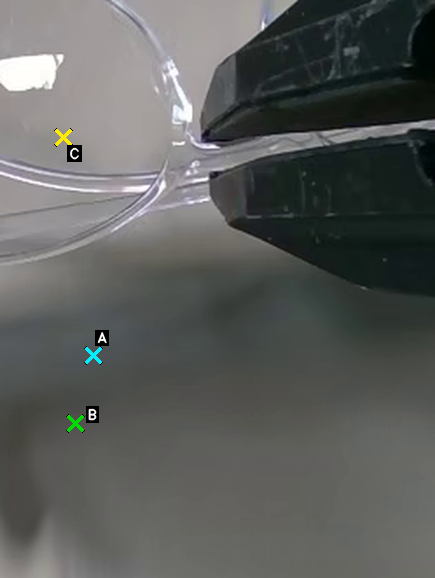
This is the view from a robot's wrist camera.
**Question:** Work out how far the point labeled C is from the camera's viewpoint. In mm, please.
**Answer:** The depth of the point labeled C is 160 millimetres.

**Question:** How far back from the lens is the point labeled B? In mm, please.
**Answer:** Along the camera's viewing axis, the point labeled B is 176 millimetres out.

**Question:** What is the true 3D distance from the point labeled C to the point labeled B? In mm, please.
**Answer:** The point labeled B lies at a distance from the point labeled C of about 72 millimetres.

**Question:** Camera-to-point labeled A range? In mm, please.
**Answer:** The estimated depth of the point labeled A from the camera is 171 millimetres.

